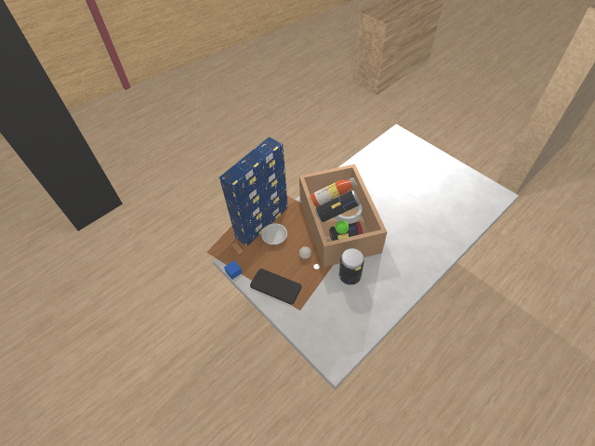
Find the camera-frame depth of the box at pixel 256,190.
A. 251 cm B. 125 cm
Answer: B
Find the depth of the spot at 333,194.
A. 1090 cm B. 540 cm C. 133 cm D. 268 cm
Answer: C
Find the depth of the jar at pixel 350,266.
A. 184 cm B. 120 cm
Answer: B
